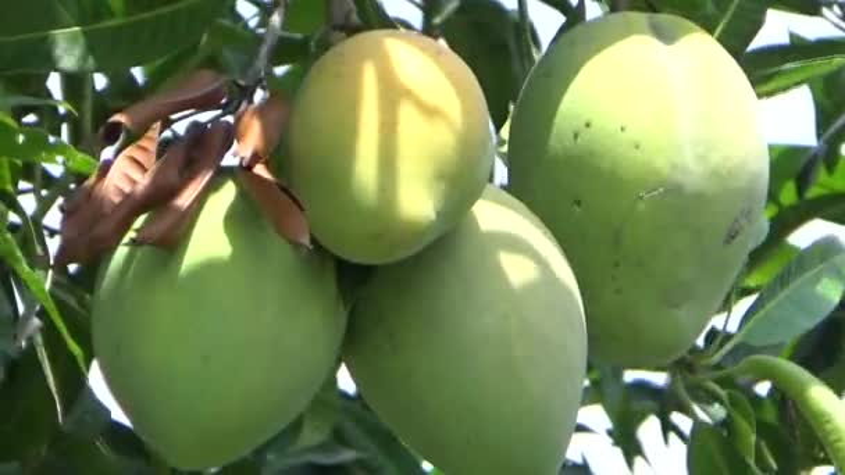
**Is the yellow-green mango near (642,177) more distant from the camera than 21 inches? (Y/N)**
Y

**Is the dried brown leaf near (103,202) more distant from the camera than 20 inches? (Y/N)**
Y

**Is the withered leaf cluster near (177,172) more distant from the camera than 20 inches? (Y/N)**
Y

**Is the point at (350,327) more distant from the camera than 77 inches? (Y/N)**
N

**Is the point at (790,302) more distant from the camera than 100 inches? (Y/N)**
N

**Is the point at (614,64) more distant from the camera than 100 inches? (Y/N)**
N

